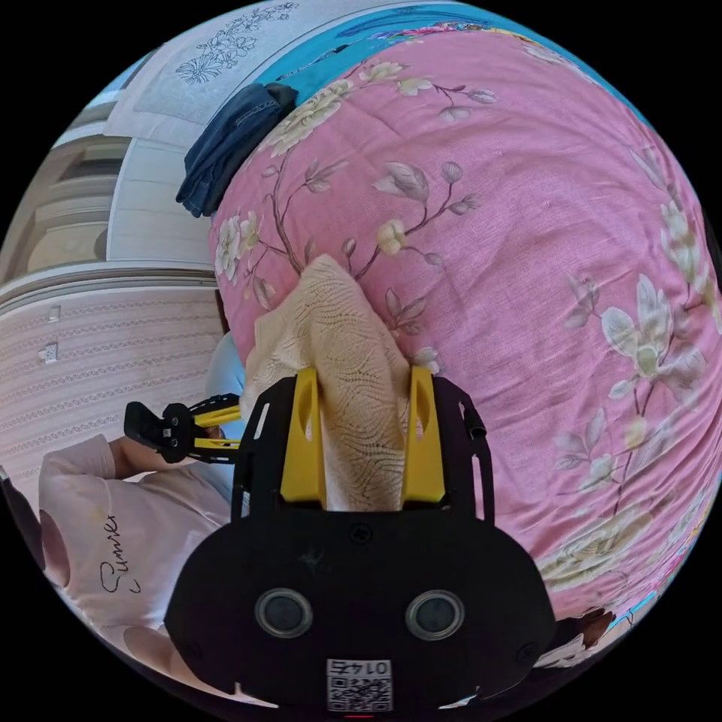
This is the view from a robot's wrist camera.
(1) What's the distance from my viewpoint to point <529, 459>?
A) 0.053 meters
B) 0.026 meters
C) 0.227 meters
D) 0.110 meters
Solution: D) 0.110 meters
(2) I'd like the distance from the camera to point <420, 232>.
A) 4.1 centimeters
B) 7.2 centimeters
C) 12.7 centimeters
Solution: C) 12.7 centimeters
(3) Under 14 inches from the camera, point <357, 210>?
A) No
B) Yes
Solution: B) Yes
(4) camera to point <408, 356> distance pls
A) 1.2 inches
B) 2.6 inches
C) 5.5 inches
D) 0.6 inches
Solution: C) 5.5 inches
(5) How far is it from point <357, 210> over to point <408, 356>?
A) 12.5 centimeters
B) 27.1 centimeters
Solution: A) 12.5 centimeters
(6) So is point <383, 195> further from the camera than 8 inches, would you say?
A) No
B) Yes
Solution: A) No
